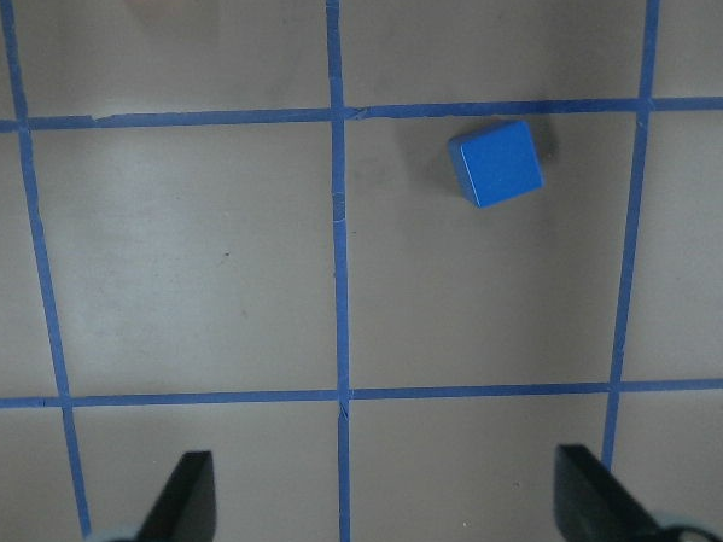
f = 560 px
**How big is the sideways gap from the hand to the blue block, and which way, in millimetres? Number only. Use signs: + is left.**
-96

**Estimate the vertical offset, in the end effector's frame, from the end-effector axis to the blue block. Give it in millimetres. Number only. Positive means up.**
+101

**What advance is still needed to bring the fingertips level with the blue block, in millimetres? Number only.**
246

